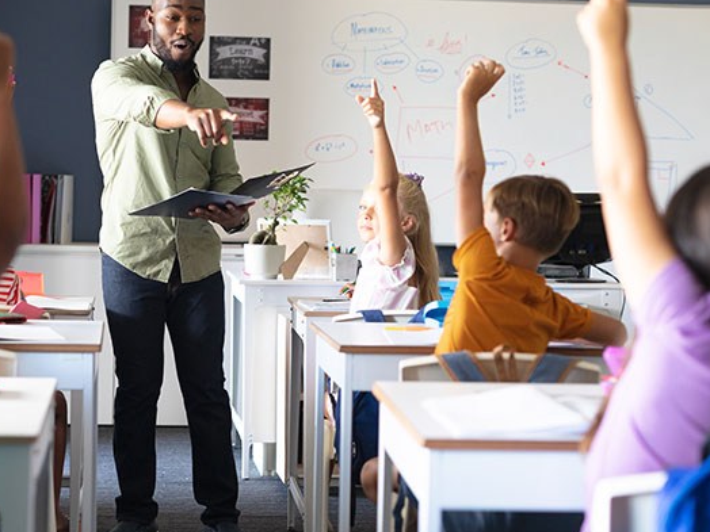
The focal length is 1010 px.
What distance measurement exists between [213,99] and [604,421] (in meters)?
2.11

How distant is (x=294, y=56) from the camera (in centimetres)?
521

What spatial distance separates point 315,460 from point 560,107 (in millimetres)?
3240

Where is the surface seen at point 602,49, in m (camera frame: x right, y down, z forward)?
(0.31, -0.27, 1.29)

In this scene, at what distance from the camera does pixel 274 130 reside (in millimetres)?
5232

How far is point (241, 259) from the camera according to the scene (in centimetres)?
497

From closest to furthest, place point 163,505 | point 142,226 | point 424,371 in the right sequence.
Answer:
1. point 424,371
2. point 142,226
3. point 163,505

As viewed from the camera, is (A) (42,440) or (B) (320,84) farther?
(B) (320,84)

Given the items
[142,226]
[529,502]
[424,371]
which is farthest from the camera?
[142,226]

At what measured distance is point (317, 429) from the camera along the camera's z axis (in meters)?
2.73

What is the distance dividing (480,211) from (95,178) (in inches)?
141

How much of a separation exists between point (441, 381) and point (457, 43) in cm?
366

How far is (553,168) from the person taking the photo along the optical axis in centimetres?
545

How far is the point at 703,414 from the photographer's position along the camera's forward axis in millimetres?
1201

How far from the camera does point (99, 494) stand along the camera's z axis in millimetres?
3650

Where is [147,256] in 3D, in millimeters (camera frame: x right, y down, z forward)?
(-600, -27, 2904)

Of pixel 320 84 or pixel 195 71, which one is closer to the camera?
pixel 195 71

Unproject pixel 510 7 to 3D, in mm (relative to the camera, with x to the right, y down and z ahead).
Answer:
(813, -1359, 5380)

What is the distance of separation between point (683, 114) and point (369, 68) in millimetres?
1709

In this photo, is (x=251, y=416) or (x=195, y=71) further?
(x=251, y=416)

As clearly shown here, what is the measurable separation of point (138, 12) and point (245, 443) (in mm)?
2336

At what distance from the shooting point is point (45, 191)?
16.0 ft

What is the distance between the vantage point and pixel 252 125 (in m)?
5.21
